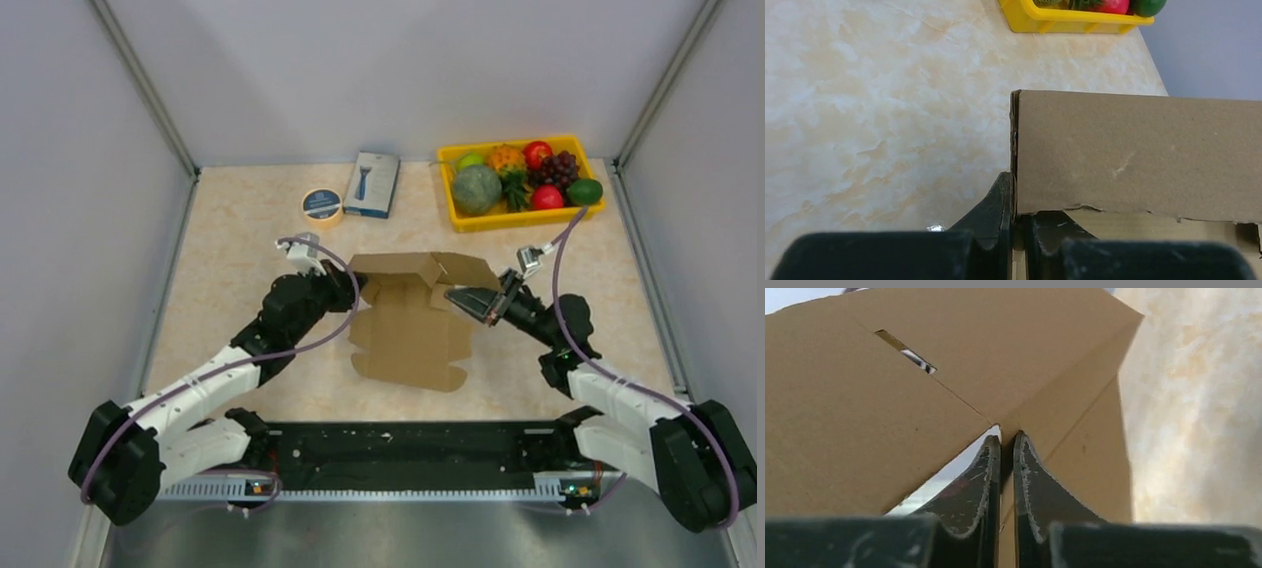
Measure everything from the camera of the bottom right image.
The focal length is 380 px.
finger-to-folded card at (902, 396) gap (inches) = 2
